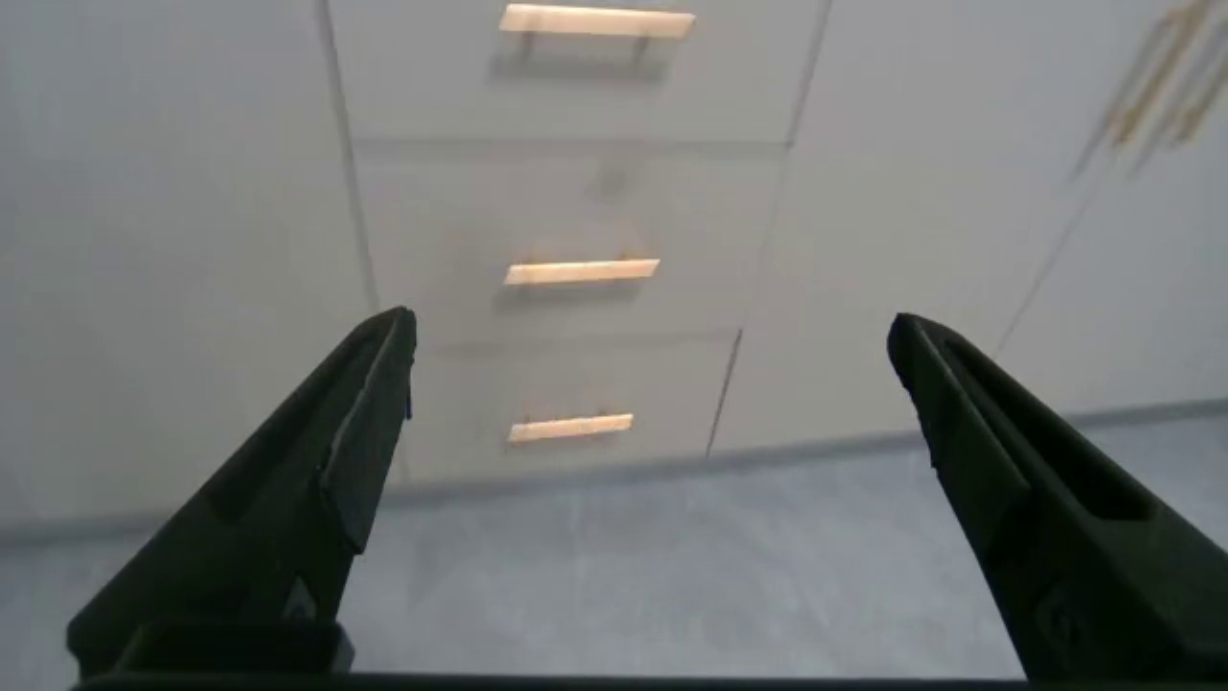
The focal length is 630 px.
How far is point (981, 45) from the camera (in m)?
0.646
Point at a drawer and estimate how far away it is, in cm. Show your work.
Location: (449, 77)
Edges: (342, 71), (806, 71)
Apparent size = 806 − 342 = 464 px
Real size ≈ 42.5 cm
Distance = focal length × real size / apparent size = 630 × 42.5 / 464 = 57.7 cm
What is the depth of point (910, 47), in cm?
62.6
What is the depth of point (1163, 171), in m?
0.819
